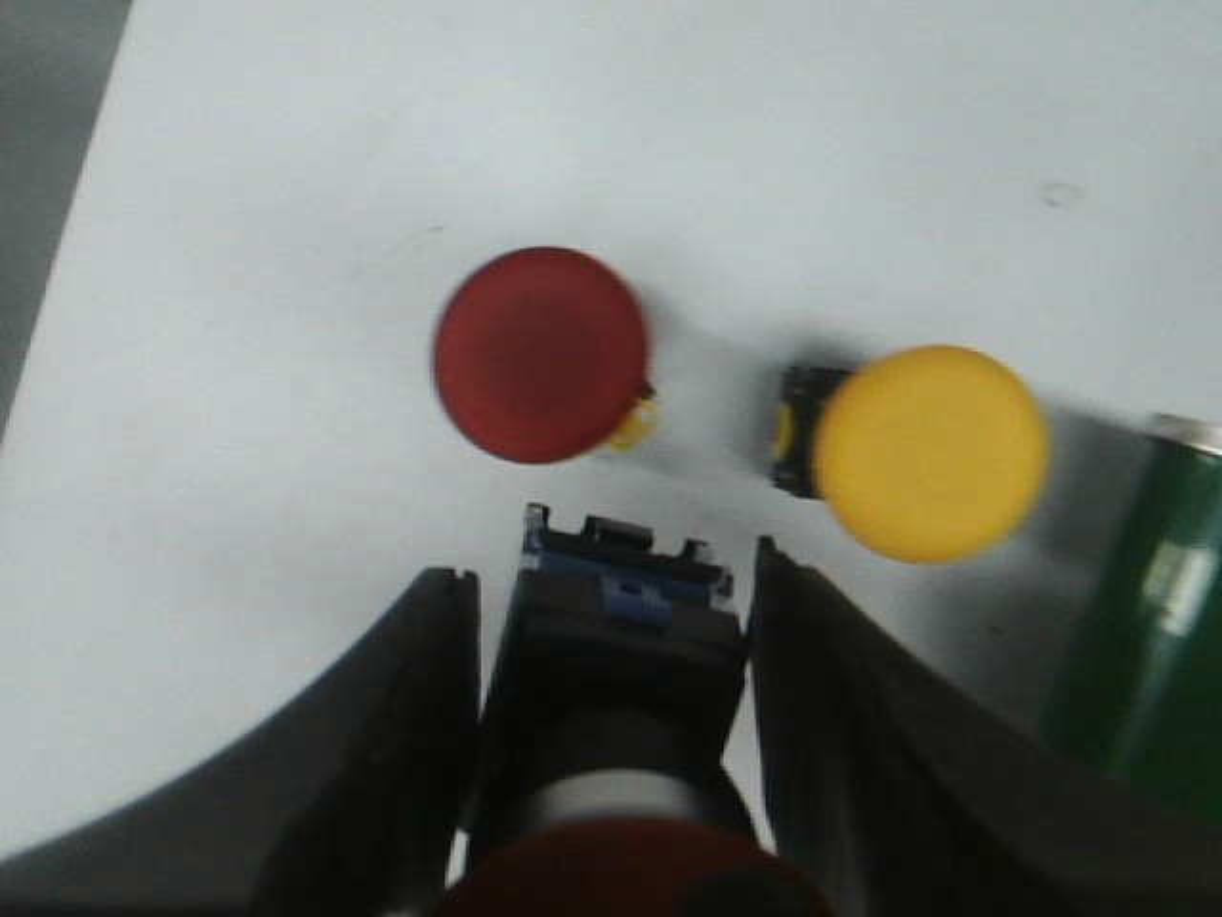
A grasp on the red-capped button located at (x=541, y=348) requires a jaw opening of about 1.4 in.
